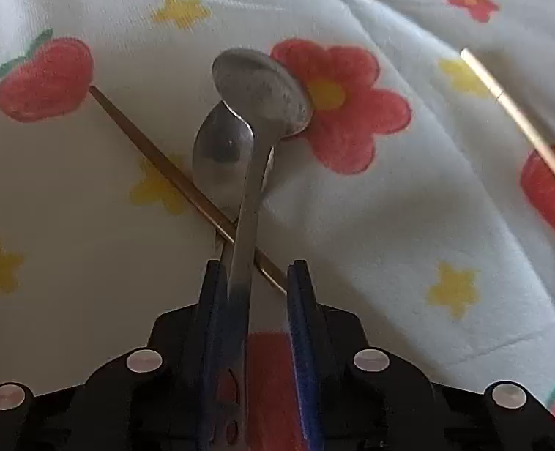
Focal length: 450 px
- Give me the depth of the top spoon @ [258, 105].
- 159 millimeters
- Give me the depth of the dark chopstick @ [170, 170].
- 160 millimeters
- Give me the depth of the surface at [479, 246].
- 161 millimeters
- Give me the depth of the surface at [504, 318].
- 151 millimeters
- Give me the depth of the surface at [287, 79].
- 173 millimeters
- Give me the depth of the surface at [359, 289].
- 151 millimeters
